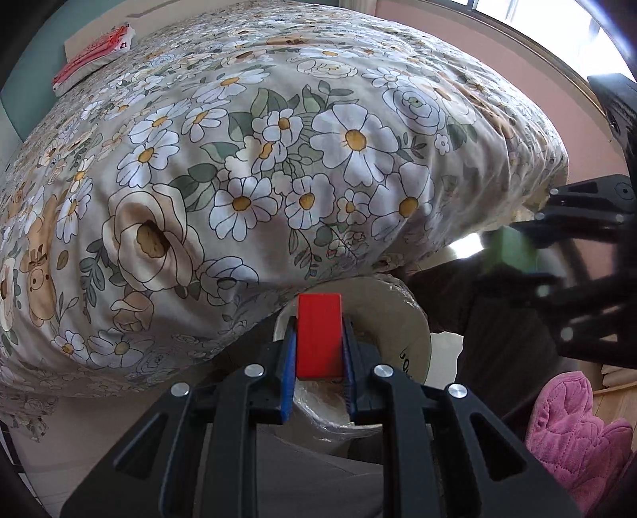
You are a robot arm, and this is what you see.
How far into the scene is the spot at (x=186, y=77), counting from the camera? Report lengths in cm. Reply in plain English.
From where the picture was taken, the spot at (x=186, y=77) is about 24.2 cm away.

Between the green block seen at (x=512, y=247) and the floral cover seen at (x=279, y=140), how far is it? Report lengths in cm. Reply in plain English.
Going straight from the floral cover seen at (x=279, y=140) to the green block seen at (x=512, y=247) covers 17.8 cm.

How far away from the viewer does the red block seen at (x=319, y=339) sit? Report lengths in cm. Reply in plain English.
The camera depth at the red block seen at (x=319, y=339) is 10.5 cm.

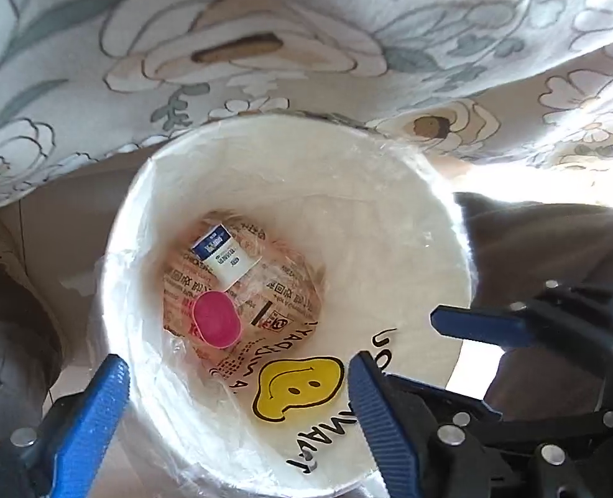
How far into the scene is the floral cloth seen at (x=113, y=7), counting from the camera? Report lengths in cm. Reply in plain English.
From where the picture was taken, the floral cloth seen at (x=113, y=7) is about 6.4 cm away.

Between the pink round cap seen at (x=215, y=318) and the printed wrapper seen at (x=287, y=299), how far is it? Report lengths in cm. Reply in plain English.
Going straight from the printed wrapper seen at (x=287, y=299) to the pink round cap seen at (x=215, y=318) covers 9.1 cm.

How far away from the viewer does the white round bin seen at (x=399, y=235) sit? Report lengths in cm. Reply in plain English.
The camera depth at the white round bin seen at (x=399, y=235) is 30.6 cm.

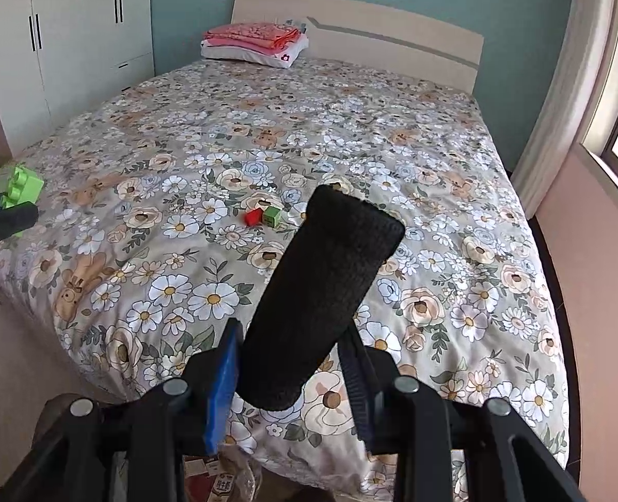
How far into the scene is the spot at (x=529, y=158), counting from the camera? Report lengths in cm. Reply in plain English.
From where the picture was taken, the spot at (x=529, y=158) is about 169.2 cm away.

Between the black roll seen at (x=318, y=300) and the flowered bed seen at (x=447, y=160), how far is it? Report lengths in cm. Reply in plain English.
Going straight from the flowered bed seen at (x=447, y=160) to the black roll seen at (x=318, y=300) covers 108.4 cm.

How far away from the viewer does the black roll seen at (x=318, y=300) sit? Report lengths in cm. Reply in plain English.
The camera depth at the black roll seen at (x=318, y=300) is 9.9 cm.

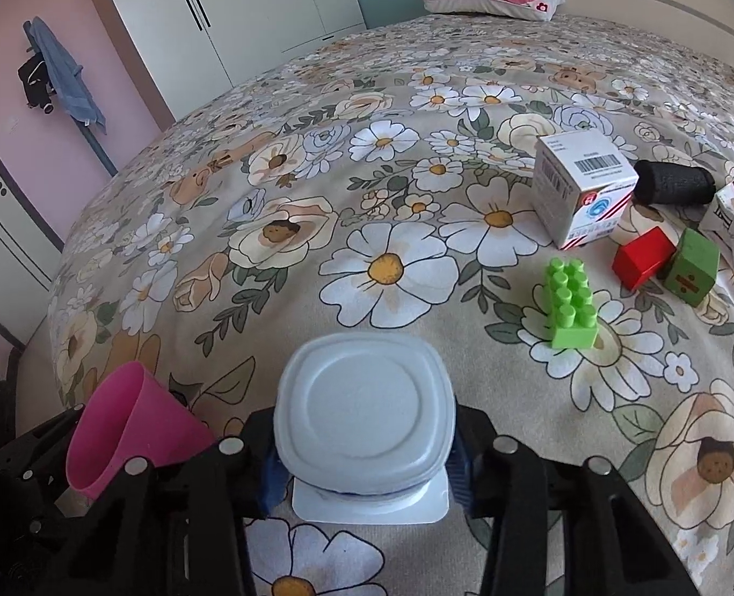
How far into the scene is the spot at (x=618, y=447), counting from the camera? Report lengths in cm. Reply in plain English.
From where the picture was taken, the spot at (x=618, y=447) is about 9.7 cm away.

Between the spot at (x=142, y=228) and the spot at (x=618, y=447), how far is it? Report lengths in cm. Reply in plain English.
Going straight from the spot at (x=618, y=447) to the spot at (x=142, y=228) covers 47.7 cm.

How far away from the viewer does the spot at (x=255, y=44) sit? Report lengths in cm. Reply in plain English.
The camera depth at the spot at (x=255, y=44) is 150.8 cm.

